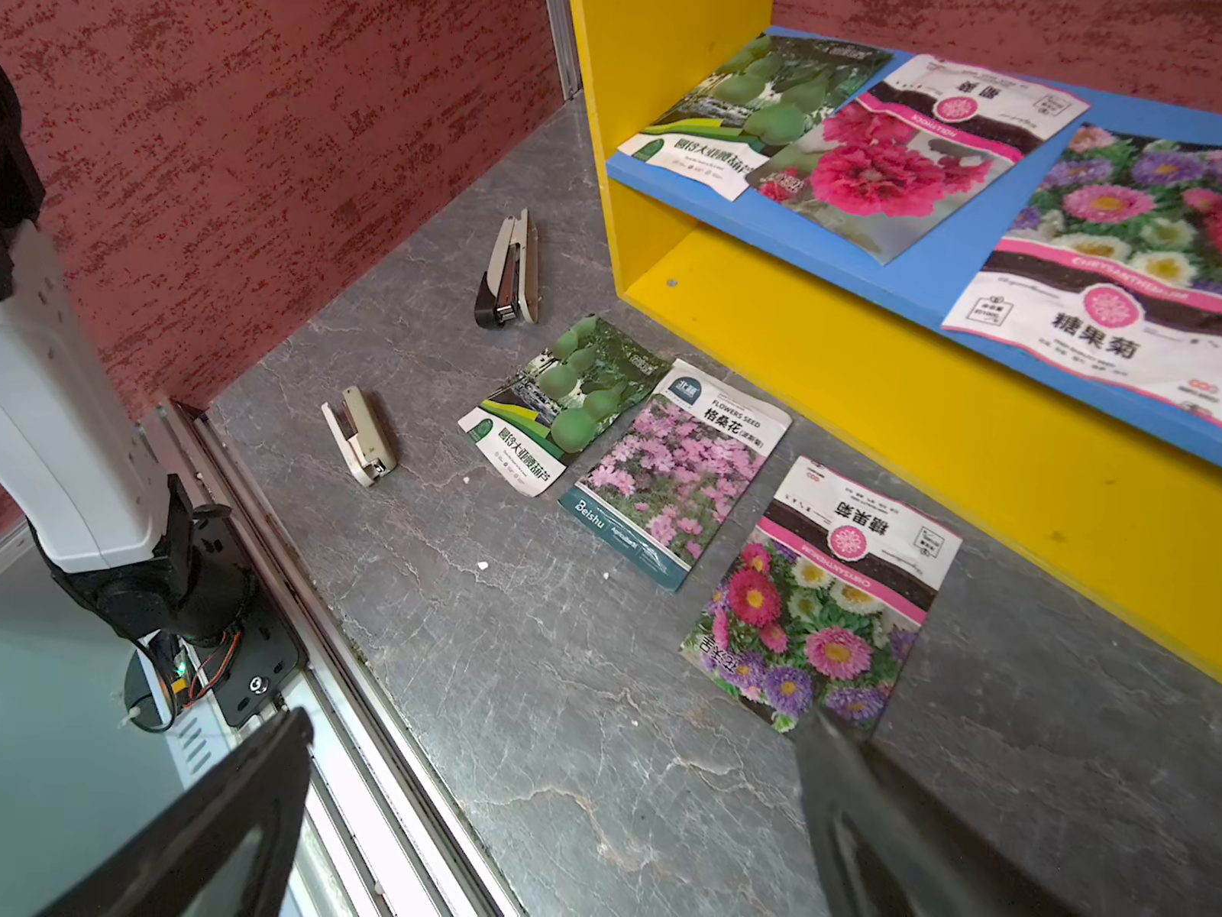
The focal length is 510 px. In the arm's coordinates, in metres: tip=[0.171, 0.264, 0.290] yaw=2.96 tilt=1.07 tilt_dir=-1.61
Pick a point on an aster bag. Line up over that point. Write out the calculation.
Aster bag: pixel (805, 632)
Going straight down, the gripper lands at: (657, 797)
Error right in the picture ~ 0.107 m
Error up in the picture ~ 0.086 m
Picture right, in the arm's axes = (cos(yaw), sin(yaw)) = (cos(2.96), sin(2.96)) = (-0.984, 0.181)
Picture up, in the arm's axes = (-sin(yaw), cos(yaw)) = (-0.181, -0.984)
Move = error right * picture right + error up * picture up = 0.107 * (-0.984, 0.181) + 0.086 * (-0.181, -0.984) = (-0.121, -0.065) m
Goal = tip + move = (0.171, 0.264) + (-0.121, -0.065) = (0.050, 0.199) m
Distance to move = sqrt((-0.121)**2 + (-0.065)**2) = 0.137 m
Lined up already (within 0.02 m)? 0.137 >= 0.02, so no
